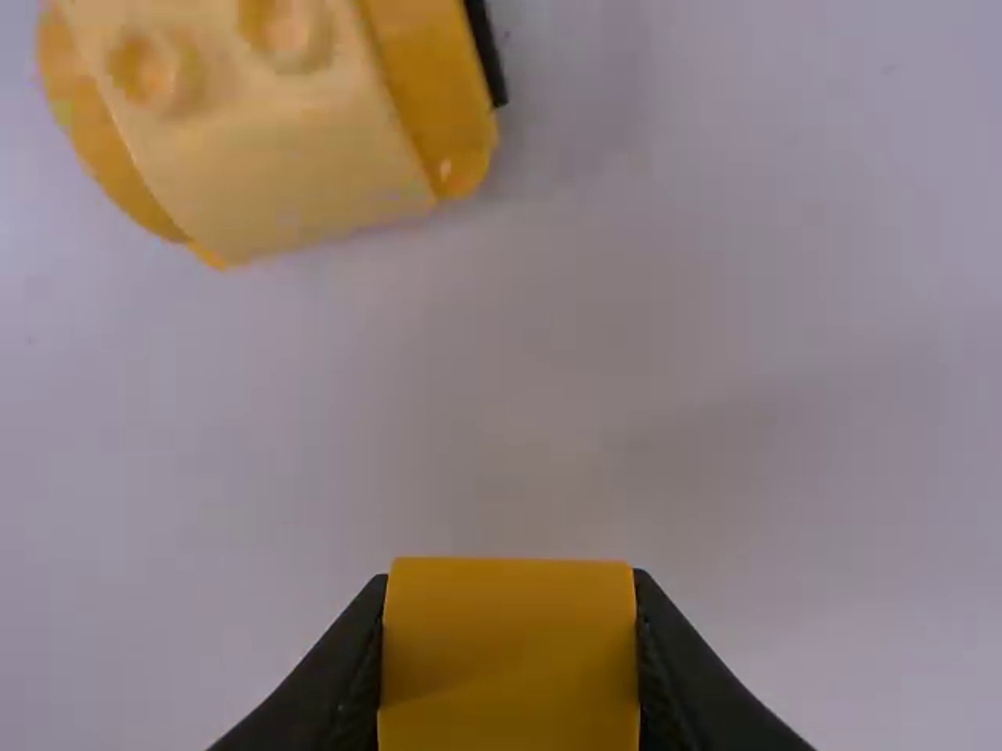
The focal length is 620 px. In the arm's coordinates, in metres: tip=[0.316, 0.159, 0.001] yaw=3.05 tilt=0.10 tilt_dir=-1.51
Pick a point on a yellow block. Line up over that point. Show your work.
Yellow block: pixel (508, 656)
Spot straight below the gripper: (507, 607)
Error right in the image ≈ 0.000 m
Error up in the image ≈ 0.006 m, after correcting for the viewing angle (in raw pixels, the point is below the landing spot)
Image right, in the arm's axes = (cos(yaw), sin(yaw)) = (cos(3.05), sin(3.05)) = (-0.996, 0.091)
Image up, in the arm's axes = (-sin(yaw), cos(yaw)) = (-0.091, -0.996)
Move = error right · image right + error up · image up = 0.000 · (-0.996, 0.091) + 0.006 · (-0.091, -0.996) = (-0.001, -0.006) m
Goal = tip + move = (0.316, 0.159) + (-0.001, -0.006) = (0.315, 0.153) m
Length of the move = √((-0.001)² + (-0.006)²) = 0.006 m
Lined up to begin with (within 0.02 m)? 0.006 < 0.02, so yes
